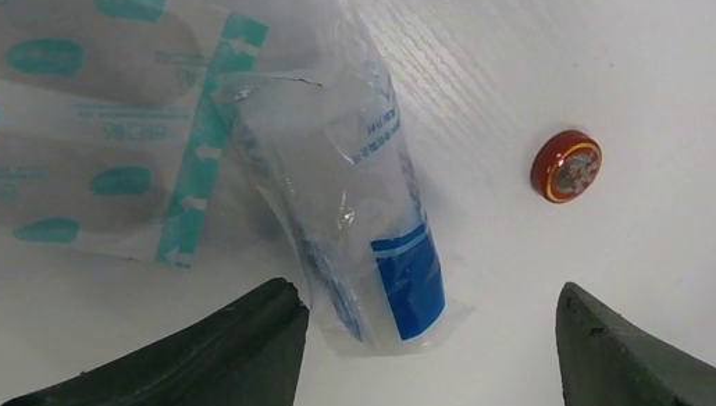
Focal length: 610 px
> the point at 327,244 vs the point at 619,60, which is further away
the point at 619,60
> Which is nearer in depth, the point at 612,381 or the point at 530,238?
the point at 612,381
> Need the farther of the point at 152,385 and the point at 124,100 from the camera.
the point at 124,100
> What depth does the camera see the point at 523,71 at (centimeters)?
17.6 cm
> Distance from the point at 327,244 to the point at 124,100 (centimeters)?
5.4 cm
